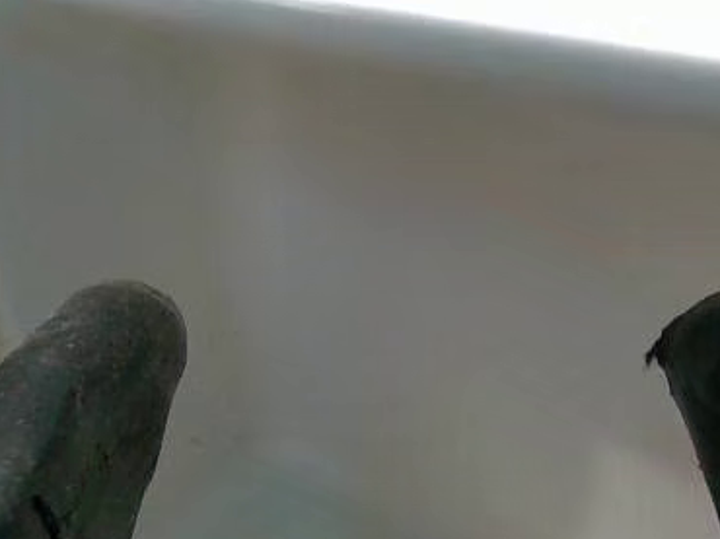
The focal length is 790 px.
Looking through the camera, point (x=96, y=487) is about 70 millimeters away.
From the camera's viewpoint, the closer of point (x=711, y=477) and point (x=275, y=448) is point (x=711, y=477).
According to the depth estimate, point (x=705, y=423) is 91 millimeters from the camera.
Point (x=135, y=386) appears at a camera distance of 81 millimeters.
